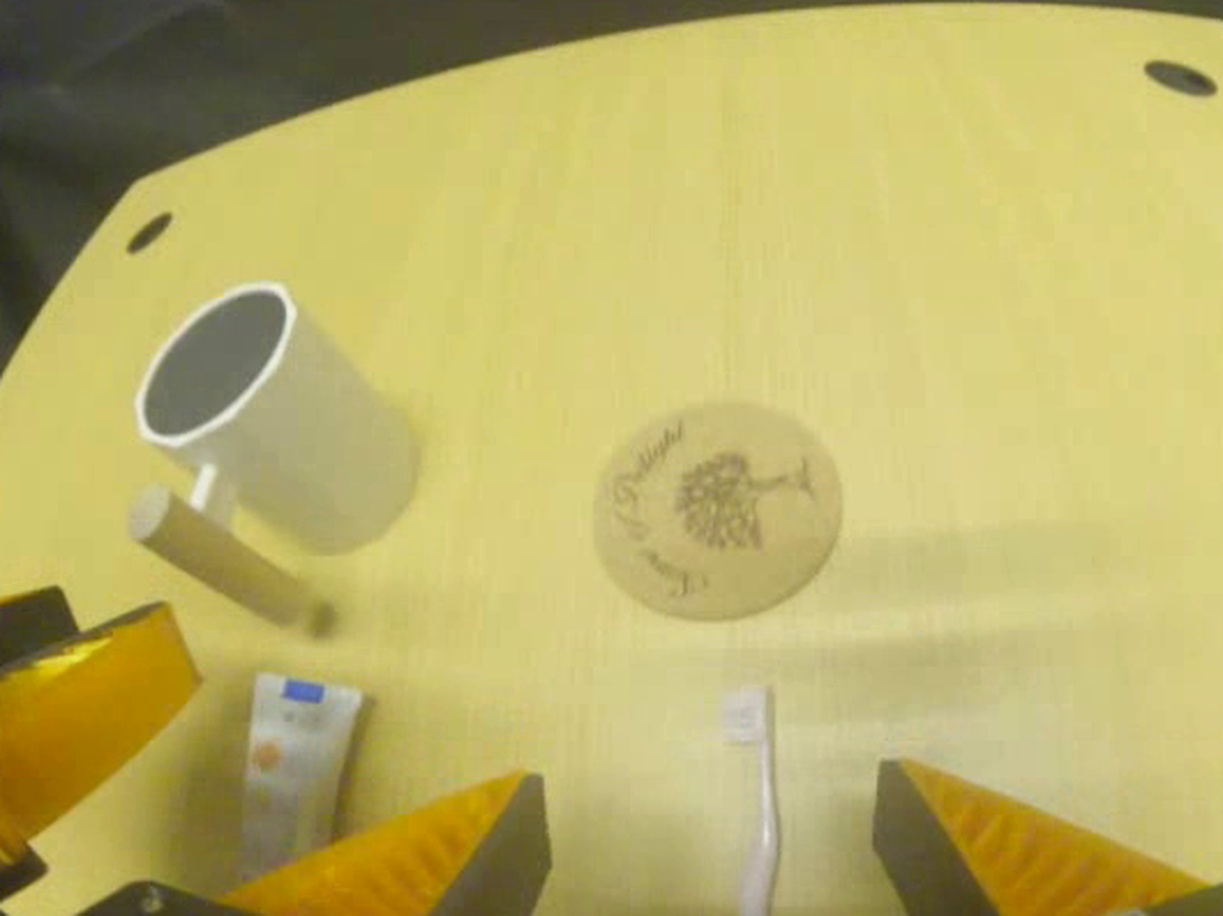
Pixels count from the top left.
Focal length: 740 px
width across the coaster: 94 mm
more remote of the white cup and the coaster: the coaster
